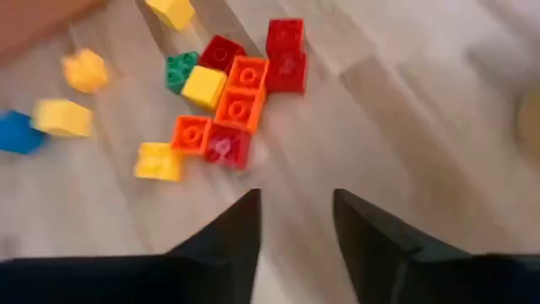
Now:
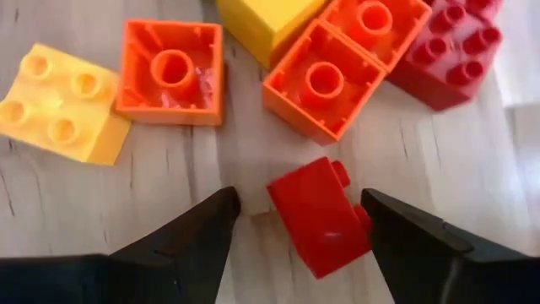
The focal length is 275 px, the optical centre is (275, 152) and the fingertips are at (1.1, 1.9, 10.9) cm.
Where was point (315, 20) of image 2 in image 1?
[224, 90]
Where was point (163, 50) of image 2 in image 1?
[187, 128]
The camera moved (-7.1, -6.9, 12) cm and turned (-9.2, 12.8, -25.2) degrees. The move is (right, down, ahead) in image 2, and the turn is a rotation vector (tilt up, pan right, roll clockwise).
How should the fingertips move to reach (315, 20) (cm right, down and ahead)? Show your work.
Match in image 1: (224, 90)
Lens distortion: small
Without the rotation = (224, 90) rotated by (9.2, -12.8, 25.2) degrees = (200, 5)
Parallax in x = 200 − 315 = -115 px
Pixels from centre = 200 − 275 = -75 px
Depth = (focal length × move right − pixels from centre × move ahead) / parallax = (275 × (-7.1) − (-75) × 12) / (-115) = (-1952.5 − (-900)) / (-115) = -1052.5 / (-115) = 9.2 cm
Right of the camera = (x − centre x) × depth / focal length = (315 − 275) × 9.2 / 275 = 1.3 cm
Down from the camera = (y − centre y) × depth / focal length = (20 − 152) × 9.2 / 275 = -4.4 cm
From the fingertips = (right, down, depth) − fingertips = (1.3, -4.4, 9.2) − (1.1, 1.9, 10.9) = (0.2, -6.3, -1.7) cm
Is that point where the fingertips would close? no
